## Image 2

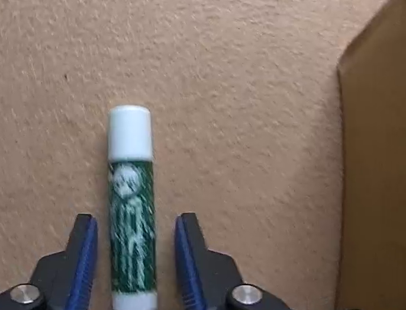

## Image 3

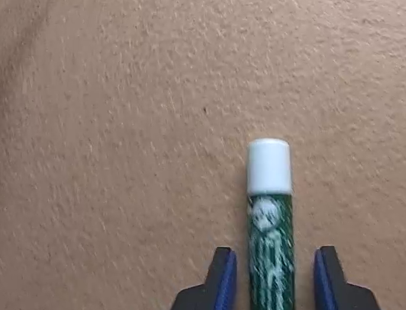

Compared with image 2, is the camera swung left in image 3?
yes

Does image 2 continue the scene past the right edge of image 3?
yes

